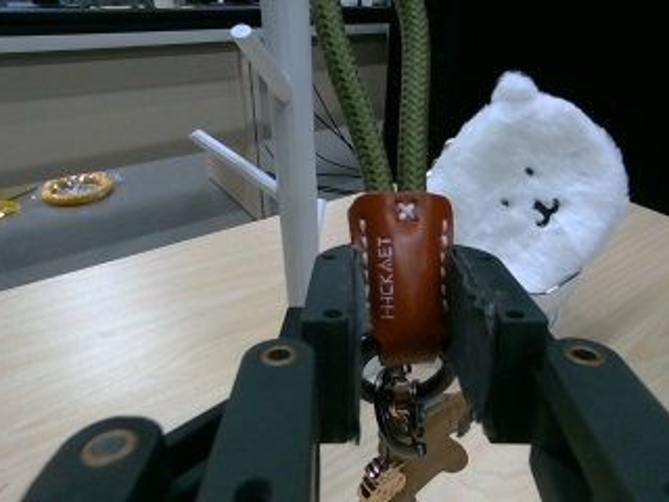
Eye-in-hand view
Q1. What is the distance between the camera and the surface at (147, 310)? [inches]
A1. About 15 in

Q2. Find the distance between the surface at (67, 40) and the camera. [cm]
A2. About 127 cm

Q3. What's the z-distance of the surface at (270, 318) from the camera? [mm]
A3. About 359 mm

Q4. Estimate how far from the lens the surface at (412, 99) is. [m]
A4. About 0.10 m

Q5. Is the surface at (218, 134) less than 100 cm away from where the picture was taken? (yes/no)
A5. No

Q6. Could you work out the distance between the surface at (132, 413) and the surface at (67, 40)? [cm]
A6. About 132 cm

